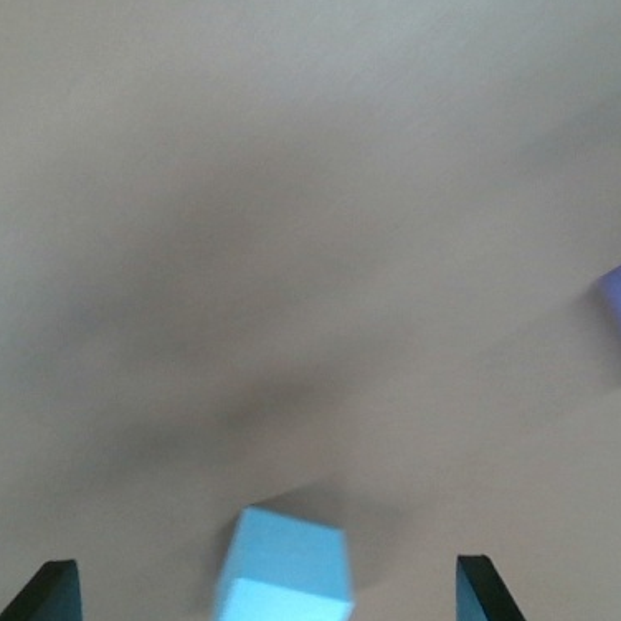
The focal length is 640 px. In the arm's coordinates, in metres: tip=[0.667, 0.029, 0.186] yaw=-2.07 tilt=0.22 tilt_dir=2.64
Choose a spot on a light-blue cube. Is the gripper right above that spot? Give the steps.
Light-blue cube: pixel (283, 593)
Spot straight below the gripper: (287, 332)
Offset right in the image ≈ -0.003 m
Offset up in the image ≈ -0.122 m
Image right, in the arm's axes = (cos(yaw), sin(yaw)) = (cos(-2.07), sin(-2.07)) = (-0.479, -0.878)
Image up, in the arm's axes = (-sin(yaw), cos(yaw)) = (0.878, -0.479)
Move = offset right · image right + offset up · image up = -0.003 · (-0.479, -0.878) + (-0.122) · (0.878, -0.479) = (-0.106, 0.061) m
Goal = tip + move = (0.667, 0.029) + (-0.106, 0.061) = (0.561, 0.090) m
Distance to move = √((-0.106)² + 0.061²) = 0.122 m
Lined up (within 0.02 m)? 0.122 ≥ 0.02, so no
